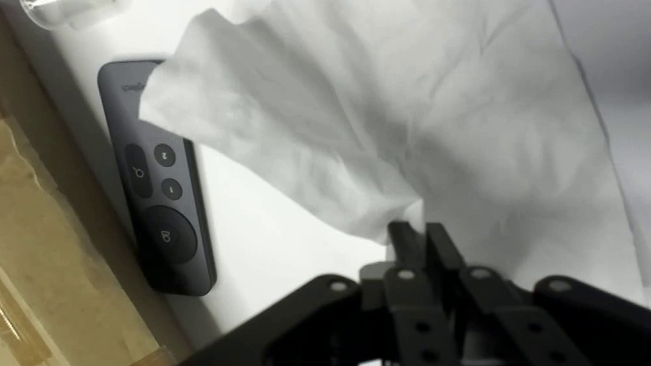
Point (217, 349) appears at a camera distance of 96 millimeters.
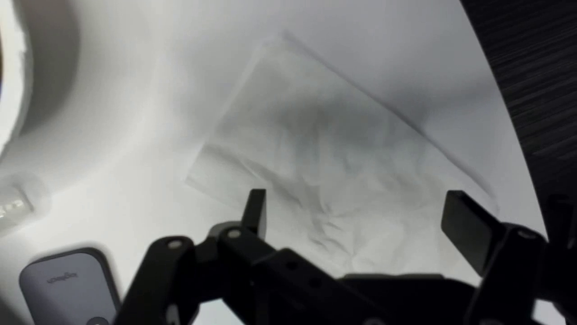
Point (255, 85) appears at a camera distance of 208 millimeters.
